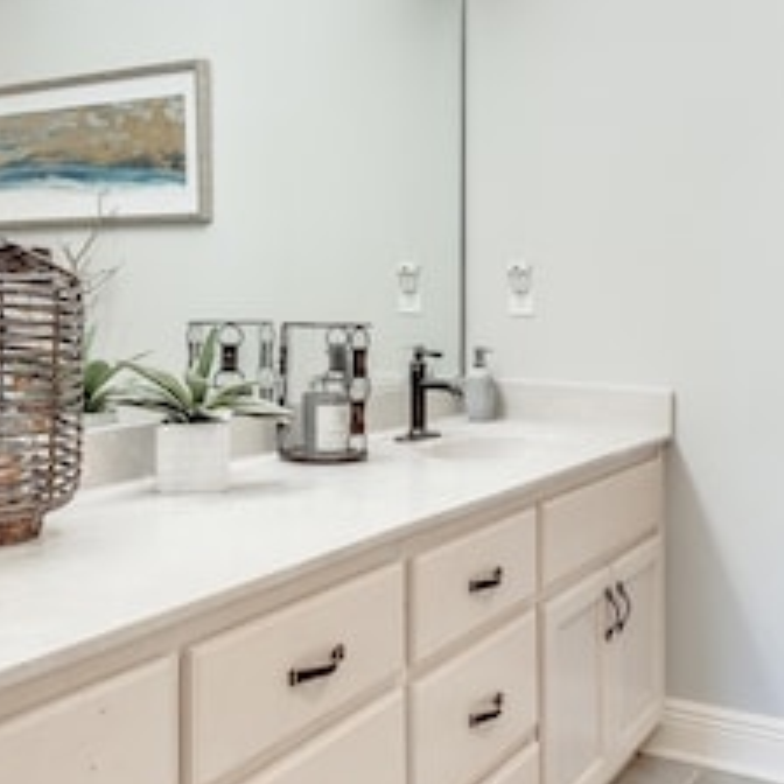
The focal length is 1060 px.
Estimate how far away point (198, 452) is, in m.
1.688
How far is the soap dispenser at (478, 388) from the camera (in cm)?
266.2
